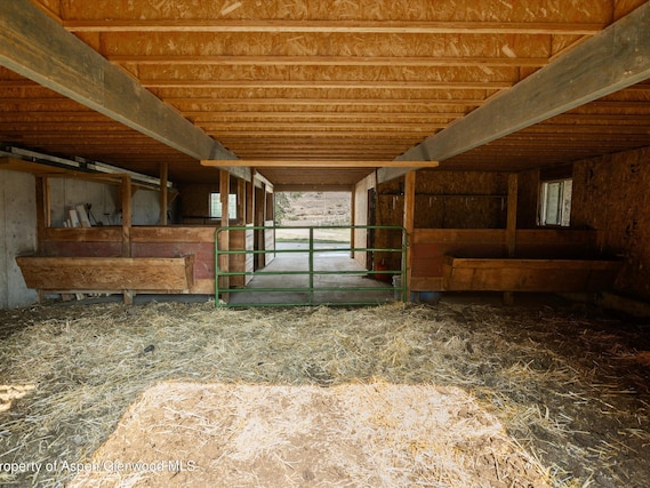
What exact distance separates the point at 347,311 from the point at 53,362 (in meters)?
3.33

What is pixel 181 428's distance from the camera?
2.14m

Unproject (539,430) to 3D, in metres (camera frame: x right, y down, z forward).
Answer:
(1.39, 1.21, 2.27)

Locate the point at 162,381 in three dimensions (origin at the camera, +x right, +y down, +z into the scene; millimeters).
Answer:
(-1351, 1138, 2743)

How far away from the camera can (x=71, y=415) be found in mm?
2238

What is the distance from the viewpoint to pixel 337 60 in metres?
2.13

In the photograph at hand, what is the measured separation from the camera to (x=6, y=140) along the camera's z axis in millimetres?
4354

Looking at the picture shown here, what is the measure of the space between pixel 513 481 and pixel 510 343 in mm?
2156

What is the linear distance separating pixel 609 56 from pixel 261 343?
346 cm

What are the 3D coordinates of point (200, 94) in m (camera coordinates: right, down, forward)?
(-1.06, -1.27, 2.82)

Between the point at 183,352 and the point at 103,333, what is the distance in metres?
1.19

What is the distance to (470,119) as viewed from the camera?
3.39 meters

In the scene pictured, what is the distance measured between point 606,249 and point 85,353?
7404mm

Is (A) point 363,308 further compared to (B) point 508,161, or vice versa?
(B) point 508,161

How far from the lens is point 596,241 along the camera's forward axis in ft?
19.1

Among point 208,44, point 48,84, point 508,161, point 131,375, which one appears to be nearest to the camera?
point 48,84

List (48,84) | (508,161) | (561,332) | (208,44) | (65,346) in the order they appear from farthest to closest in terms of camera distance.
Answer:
(508,161) > (561,332) > (65,346) > (208,44) > (48,84)

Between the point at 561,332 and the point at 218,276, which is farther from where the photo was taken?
the point at 218,276

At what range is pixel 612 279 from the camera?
522 cm

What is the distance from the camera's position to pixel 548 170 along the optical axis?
7.26 meters

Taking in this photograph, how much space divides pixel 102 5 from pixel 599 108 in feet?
13.4

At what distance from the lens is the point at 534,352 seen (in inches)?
138
